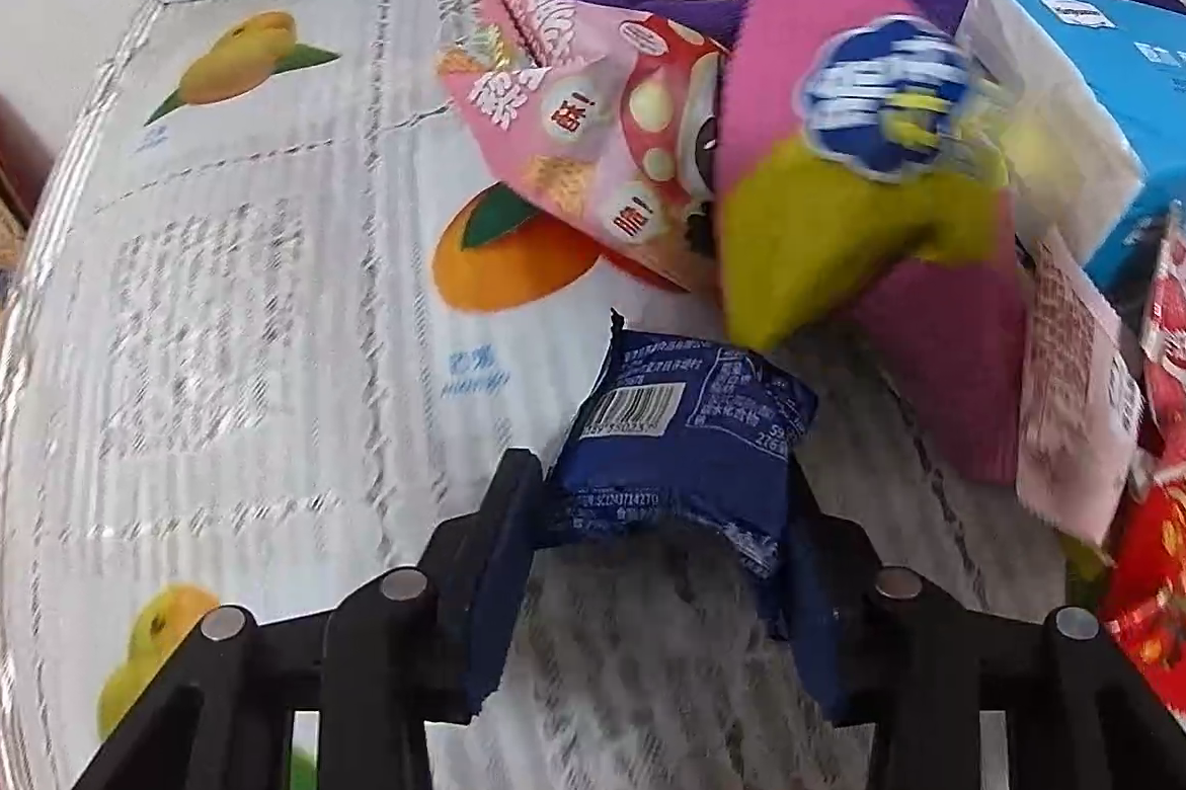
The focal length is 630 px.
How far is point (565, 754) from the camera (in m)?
0.10
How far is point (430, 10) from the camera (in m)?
0.22
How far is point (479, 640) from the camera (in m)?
0.07
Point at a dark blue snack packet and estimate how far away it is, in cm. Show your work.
Position in the image: (689, 428)
Edge pixels: (572, 426), (787, 475)
Size in the image = √((787 - 572)² + (475 - 426)²) = 221 px
Physical size ≈ 4.1 cm
Depth = focal length · physical size / size in the image = 630 · 4.1 / 221 = 11.7 cm
